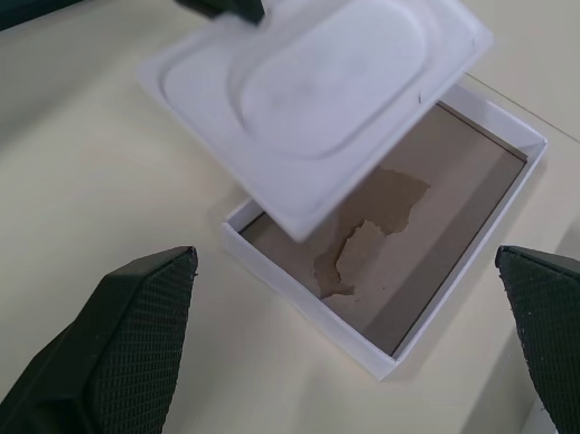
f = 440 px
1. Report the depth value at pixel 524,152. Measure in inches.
10.0 inches
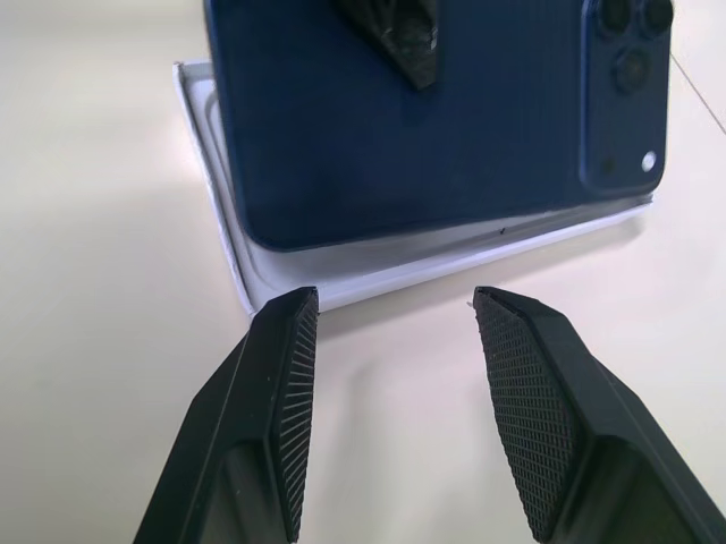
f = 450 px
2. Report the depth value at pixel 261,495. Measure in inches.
2.4 inches
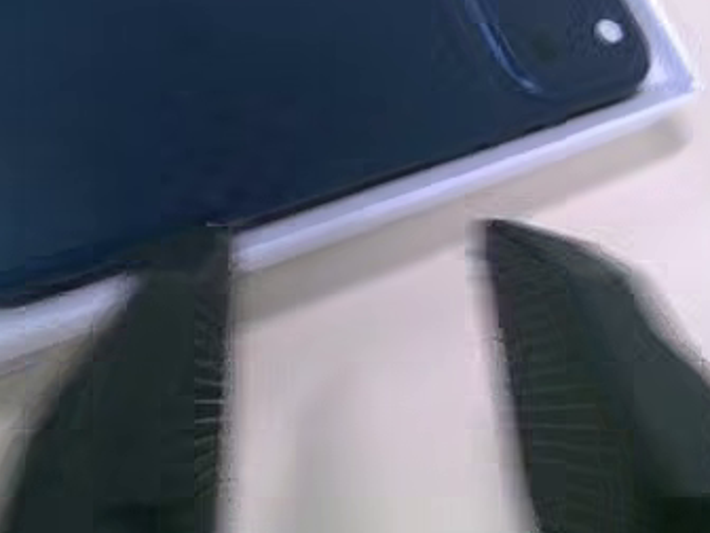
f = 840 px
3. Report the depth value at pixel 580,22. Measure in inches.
7.3 inches
